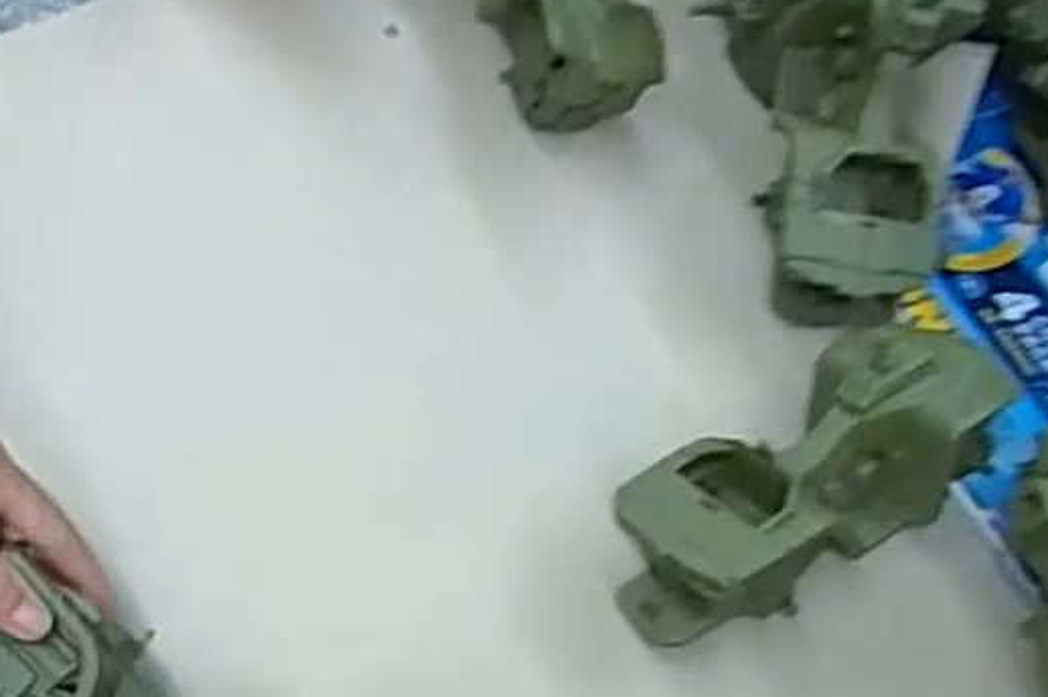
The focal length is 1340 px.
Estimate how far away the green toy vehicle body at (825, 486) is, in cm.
57.3
